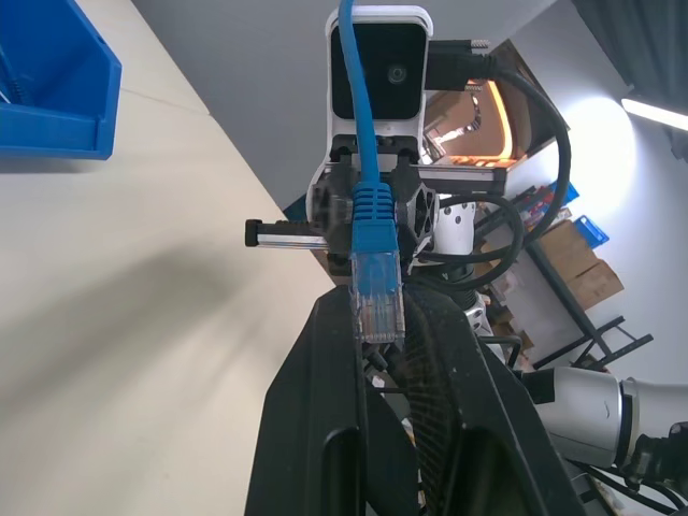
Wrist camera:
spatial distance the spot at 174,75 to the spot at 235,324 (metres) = 0.420
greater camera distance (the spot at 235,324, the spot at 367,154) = spot at 235,324
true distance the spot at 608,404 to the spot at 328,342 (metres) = 0.322
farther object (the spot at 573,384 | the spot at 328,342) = spot at 573,384
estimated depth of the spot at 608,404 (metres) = 0.309
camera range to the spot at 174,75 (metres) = 0.596
